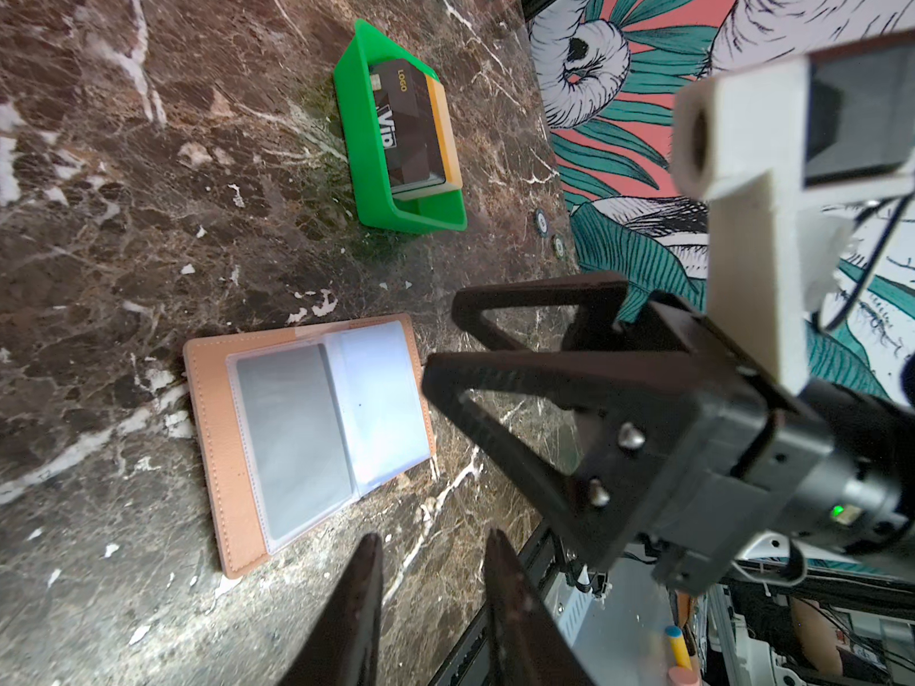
**Question:** With respect to the dark grey card located at <291, 438>, does a leftward slide of the gripper in the camera image move it away from it or toward it?
Options: toward it | away from it
**Answer:** toward it

**Question:** After a 90-degree counterclockwise rotation of the image, is the tan card located at <442, 118> positioned above or below the dark grey card located at <291, 438>?
Options: above | below
**Answer:** above

**Question:** If the robot must leave behind whichever item appears nearer the bottom of the photo, which of the light blue card located at <380, 404> or the tan card located at <442, 118> does it take?
Options: the light blue card | the tan card
**Answer:** the tan card

